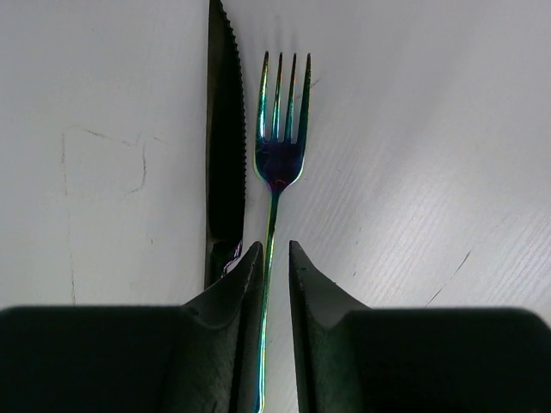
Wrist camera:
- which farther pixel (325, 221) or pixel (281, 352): pixel (281, 352)
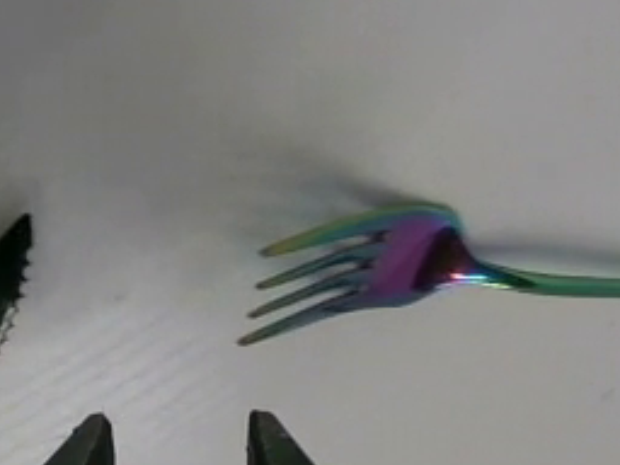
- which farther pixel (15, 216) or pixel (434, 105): pixel (434, 105)
